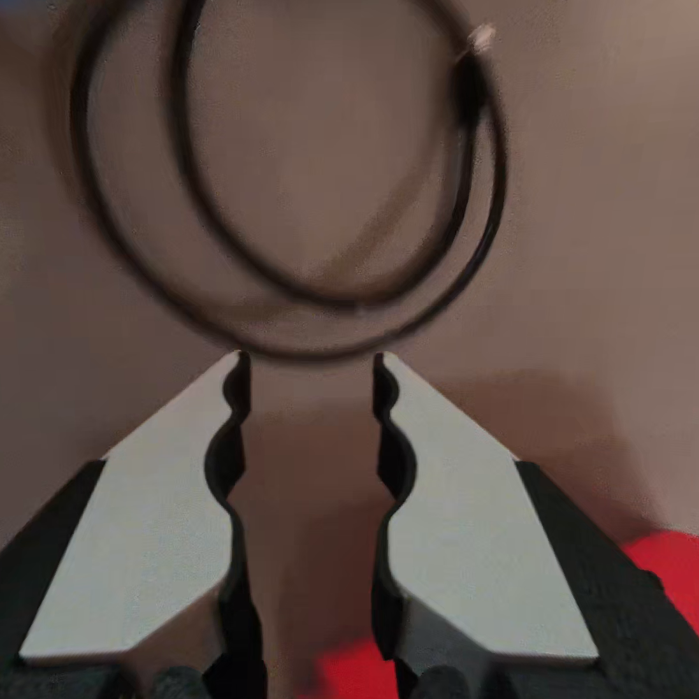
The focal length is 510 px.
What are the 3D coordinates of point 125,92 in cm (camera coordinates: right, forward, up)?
(-8.6, 20.2, 9.6)

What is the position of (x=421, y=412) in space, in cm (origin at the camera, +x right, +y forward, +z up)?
(1.5, 10.8, -1.4)

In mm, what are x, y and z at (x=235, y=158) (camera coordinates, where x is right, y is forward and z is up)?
(-49, 222, 78)

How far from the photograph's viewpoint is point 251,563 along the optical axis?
23.0 centimetres

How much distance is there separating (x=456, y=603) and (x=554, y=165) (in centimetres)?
28.5

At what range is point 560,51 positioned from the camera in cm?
29.7

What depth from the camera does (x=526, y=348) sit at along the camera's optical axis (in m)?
0.300

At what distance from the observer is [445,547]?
0.247ft

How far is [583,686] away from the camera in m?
0.058

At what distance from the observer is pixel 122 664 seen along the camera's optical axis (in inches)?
2.24

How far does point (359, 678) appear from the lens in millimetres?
227

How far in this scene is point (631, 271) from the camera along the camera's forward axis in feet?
1.094

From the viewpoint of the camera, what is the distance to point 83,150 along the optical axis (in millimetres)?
195
